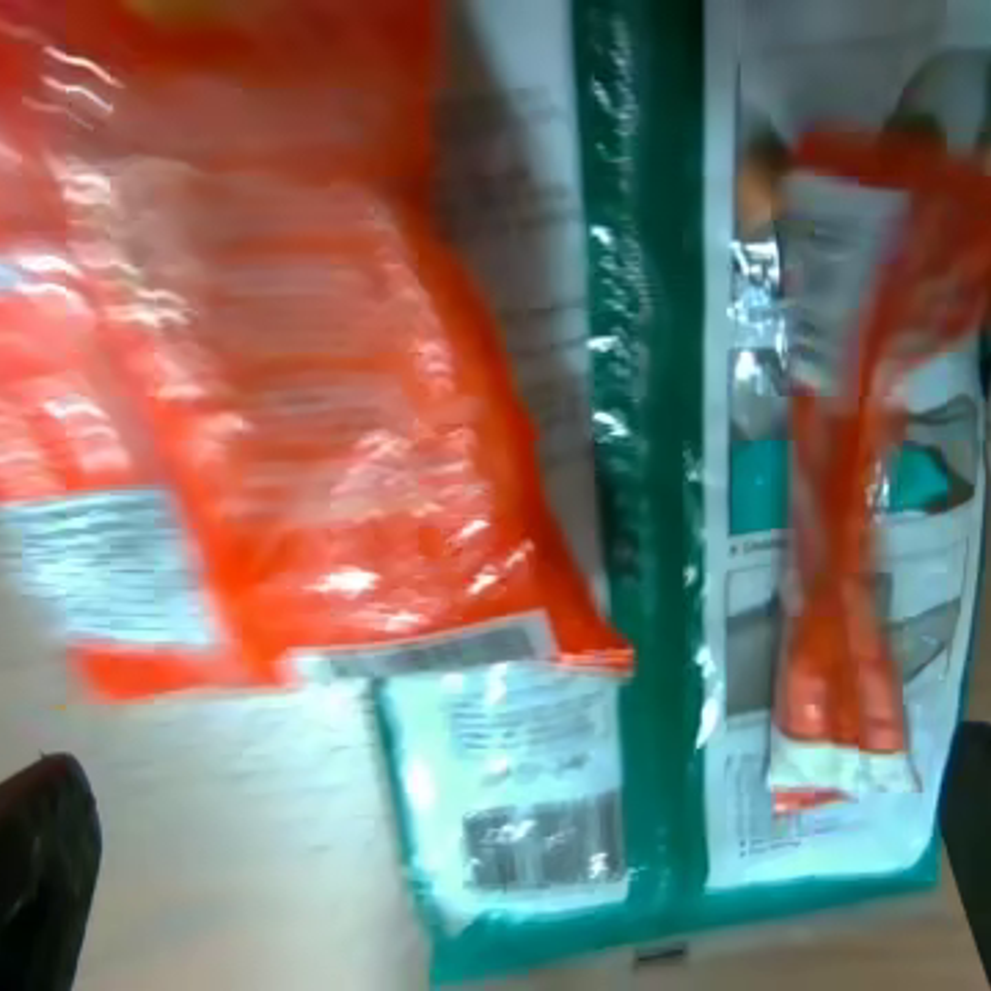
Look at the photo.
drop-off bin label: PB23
- Is the gripper going to be short of the red packet at pixel x=235, y=359 even after moving 6.2 cm in the direction it points?
= No
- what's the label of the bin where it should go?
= it should go in the bin labelled PB23.
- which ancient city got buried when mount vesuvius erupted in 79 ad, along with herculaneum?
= pompeii
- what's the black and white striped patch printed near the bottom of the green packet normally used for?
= scanning at a checkout
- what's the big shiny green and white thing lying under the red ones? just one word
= packet
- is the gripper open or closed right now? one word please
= open
